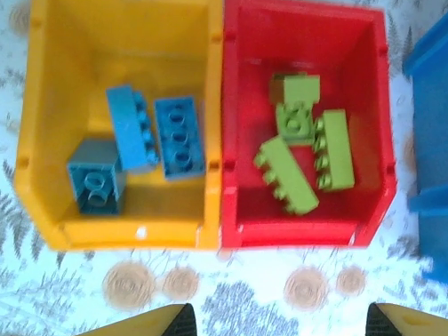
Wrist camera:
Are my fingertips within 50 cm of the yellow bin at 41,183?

yes

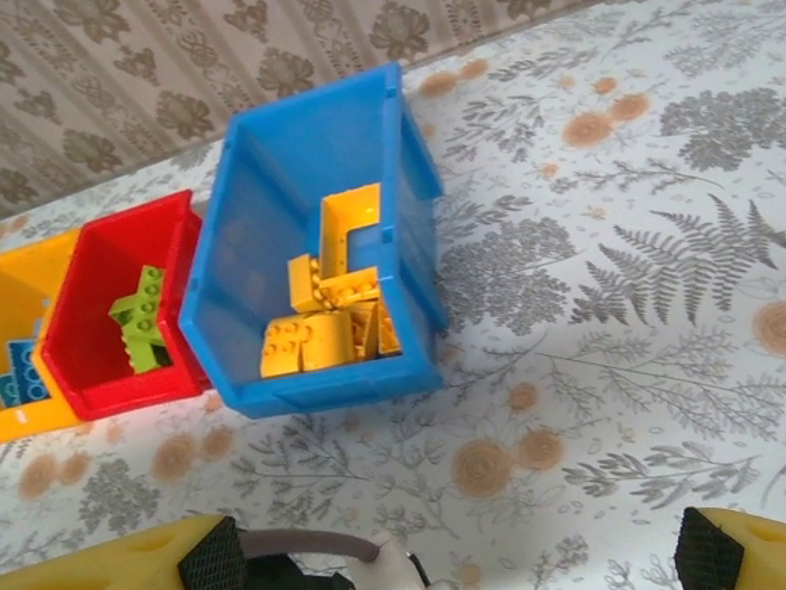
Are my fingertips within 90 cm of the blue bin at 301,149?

yes

